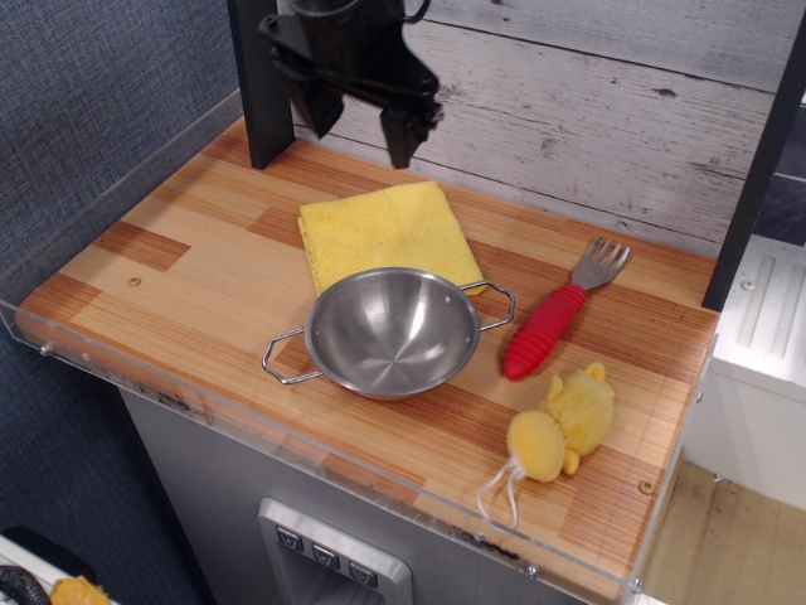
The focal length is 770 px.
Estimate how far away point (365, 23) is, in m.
0.360
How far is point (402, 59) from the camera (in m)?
0.370
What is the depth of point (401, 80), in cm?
36.4
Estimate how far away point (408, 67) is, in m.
0.367
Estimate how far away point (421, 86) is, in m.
0.361
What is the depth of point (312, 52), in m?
0.375
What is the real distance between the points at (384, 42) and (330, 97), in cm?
6.7
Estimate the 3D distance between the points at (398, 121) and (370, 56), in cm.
3.4
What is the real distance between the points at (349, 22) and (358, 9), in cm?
0.8
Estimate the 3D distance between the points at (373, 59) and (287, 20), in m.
0.057
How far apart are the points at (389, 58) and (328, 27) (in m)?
0.036
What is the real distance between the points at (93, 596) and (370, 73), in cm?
25.3
